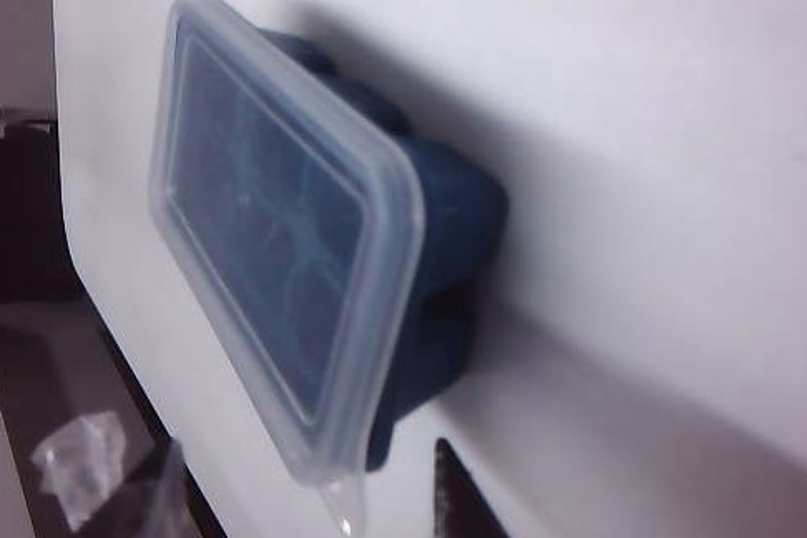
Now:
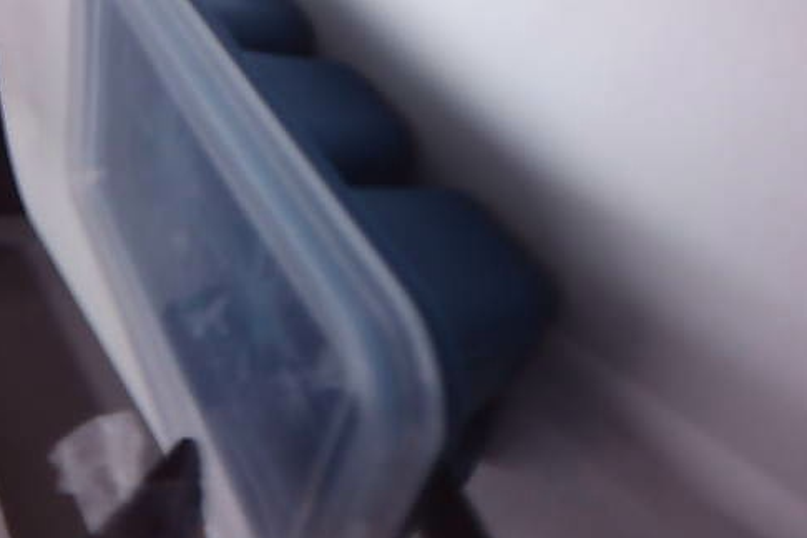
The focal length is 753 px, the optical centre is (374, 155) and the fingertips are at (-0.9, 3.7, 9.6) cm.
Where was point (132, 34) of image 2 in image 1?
[214, 66]
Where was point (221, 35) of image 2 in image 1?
[286, 52]
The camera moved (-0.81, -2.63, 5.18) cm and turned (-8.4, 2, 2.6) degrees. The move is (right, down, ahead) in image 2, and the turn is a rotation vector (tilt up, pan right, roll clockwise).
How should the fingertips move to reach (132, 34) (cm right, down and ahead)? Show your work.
In image 1: (214, 66)
Lens distortion: small
Corrected for the turn = (214, 66) rotated by (8.4, -2, -2.6) degrees = (175, -42)
Shift in y = -42 − 34 = -76 px
Pixels from centre = -42 − 155 = -197 px
Depth = (focal length × move down − pixels from centre × move ahead) ÷ shift = (753 × (-2.63) − (-197) × 5.18) ÷ (-76) = (-1980.39 − (-1020.46)) ÷ (-76) = -959.93 ÷ (-76) = 12.6 cm
Right of the camera = (x − centre x) × depth ÷ focal length = (132 − 374) × 12.6 ÷ 753 = -4.0 cm
Down from the camera = (y − centre y) × depth ÷ focal length = (34 − 155) × 12.6 ÷ 753 = -2.0 cm
Offset = (right, down, depth) − fingertips = (-4.0, -2.0, 12.6) − (-0.9, 3.7, 9.6) = (-3.1, -5.7, 3.0) cm
If I closed now, would that point be between the fingertips? no
